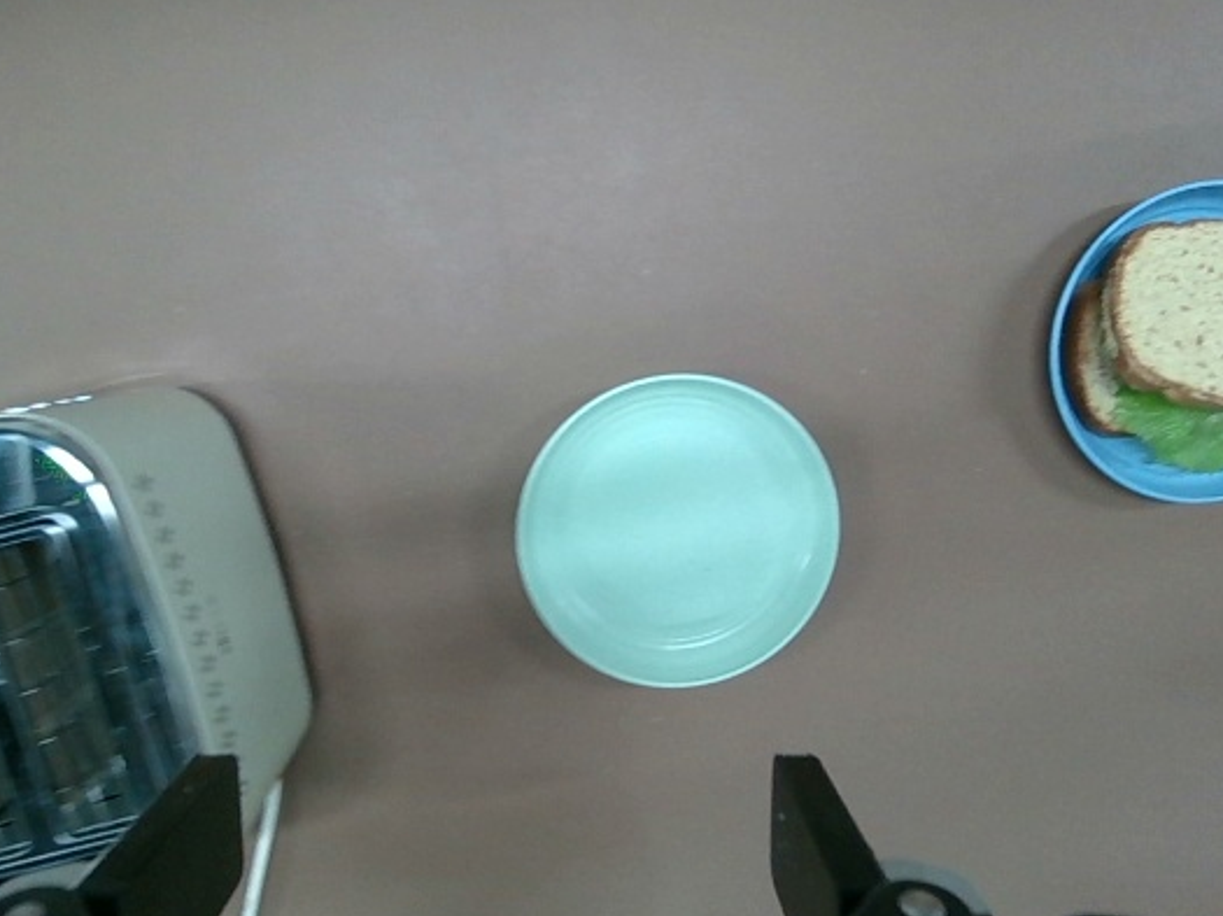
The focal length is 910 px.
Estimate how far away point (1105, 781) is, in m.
0.61
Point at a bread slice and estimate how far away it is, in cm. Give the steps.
Location: (1203, 299)
Opposite edges: (1204, 222), (1204, 404)
Apparent size = 404 - 222 = 182 px
Physical size ~ 10.8 cm
Depth = focal length * physical size / apparent size = 910 * 10.8 / 182 = 54.0 cm
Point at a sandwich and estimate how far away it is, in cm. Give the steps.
Location: (1182, 346)
Opposite edges: (1183, 224), (1183, 467)
Apparent size = 467 - 224 = 243 px
Physical size ~ 15.2 cm
Depth = focal length * physical size / apparent size = 910 * 15.2 / 243 = 56.9 cm
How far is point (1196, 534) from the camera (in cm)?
58.9
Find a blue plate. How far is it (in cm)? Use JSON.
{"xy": [1121, 458], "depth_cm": 57.1}
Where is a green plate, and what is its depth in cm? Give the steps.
Location: (681, 502)
Opposite edges: (518, 531), (837, 531)
Apparent size = 837 - 518 = 319 px
Physical size ~ 19.8 cm
Depth = focal length * physical size / apparent size = 910 * 19.8 / 319 = 56.5 cm
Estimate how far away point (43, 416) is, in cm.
39.6
